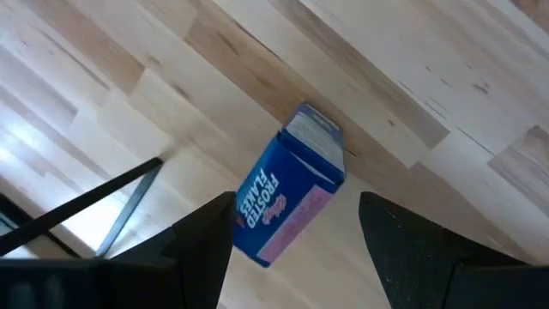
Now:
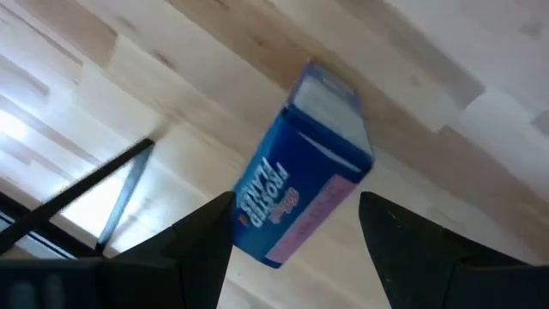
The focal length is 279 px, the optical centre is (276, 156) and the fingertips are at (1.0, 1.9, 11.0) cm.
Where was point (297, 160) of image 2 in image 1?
[286, 171]
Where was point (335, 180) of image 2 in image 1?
[315, 190]
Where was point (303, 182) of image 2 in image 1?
[290, 190]
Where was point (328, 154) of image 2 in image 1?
[311, 169]
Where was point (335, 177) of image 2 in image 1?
[315, 187]
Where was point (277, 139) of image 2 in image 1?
[272, 154]
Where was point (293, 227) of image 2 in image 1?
[281, 228]
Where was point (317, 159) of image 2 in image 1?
[302, 172]
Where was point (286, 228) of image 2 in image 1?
[275, 229]
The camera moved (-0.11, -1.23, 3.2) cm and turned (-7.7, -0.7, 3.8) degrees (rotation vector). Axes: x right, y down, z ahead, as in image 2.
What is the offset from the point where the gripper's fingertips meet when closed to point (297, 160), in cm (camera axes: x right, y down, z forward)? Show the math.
Match in image 1: (286, 171)
Lens distortion: small
Without the rotation = (286, 171) rotated by (7.7, 0.7, -3.8) degrees = (289, 133)
Disparity in y = 133 - 160 = -27 px
Pixels from centre = 133 - 156 = -23 px
Depth = (focal length * move down - pixels from centre * move ahead) / disparity = (279 * (-1.23) - (-23) * 3.2) / (-27) = (-343.17 - (-73.6)) / (-27) = -269.57 / (-27) = 10.0 cm
Right of the camera = (x - centre x) * depth / focal length = (297 - 276) * 10.0 / 279 = 0.8 cm
Down from the camera = (y - centre y) * depth / focal length = (160 - 156) * 10.0 / 279 = 0.1 cm
Offset = (right, down, depth) - fingertips = (0.8, 0.1, 10.0) - (1.0, 1.9, 11.0) = (-0.2, -1.8, -1.0) cm
If I closed now, would that point be between the fingertips? no
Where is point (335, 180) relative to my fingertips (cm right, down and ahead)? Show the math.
Match in image 1: (315, 190)
Lens distortion: small
Without the rotation = (315, 190) rotated by (7.7, 0.7, -3.8) degrees = (319, 150)
Disparity in y = 150 - 180 = -30 px
Pixels from centre = 150 - 156 = -6 px
Depth = (focal length * move down - pixels from centre * move ahead) / disparity = (279 * (-1.23) - (-6) * 3.2) / (-30) = (-343.17 - (-19.2)) / (-30) = -323.97 / (-30) = 10.8 cm
Right of the camera = (x - centre x) * depth / focal length = (335 - 276) * 10.8 / 279 = 2.3 cm
Down from the camera = (y - centre y) * depth / focal length = (180 - 156) * 10.8 / 279 = 0.9 cm
Offset = (right, down, depth) - fingertips = (2.3, 0.9, 10.8) - (1.0, 1.9, 11.0) = (1.3, -1.0, -0.2) cm
If I closed now, would that point be between the fingertips? yes
